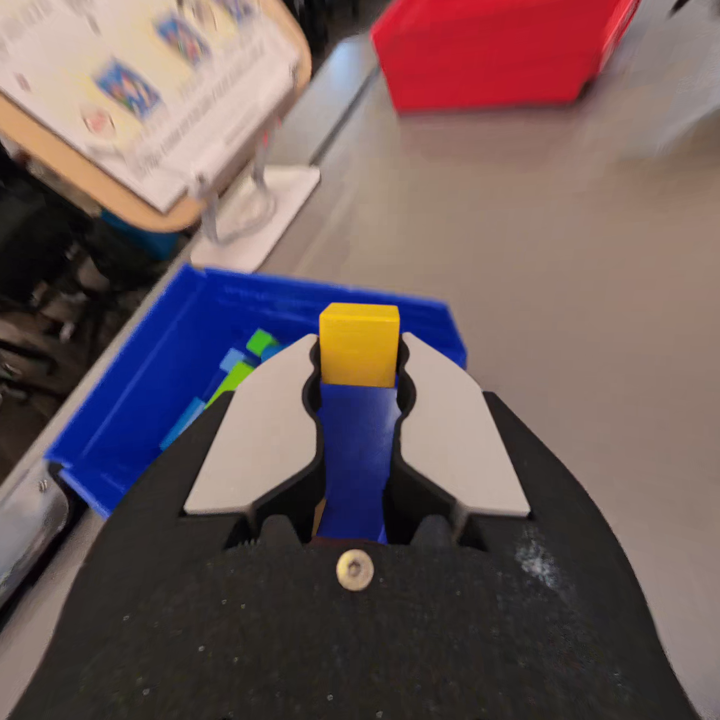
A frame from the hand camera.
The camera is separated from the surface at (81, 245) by 1176mm.
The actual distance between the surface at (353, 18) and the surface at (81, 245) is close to 3168mm.
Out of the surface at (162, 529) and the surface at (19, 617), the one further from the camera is the surface at (19, 617).
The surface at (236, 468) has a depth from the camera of 70mm.
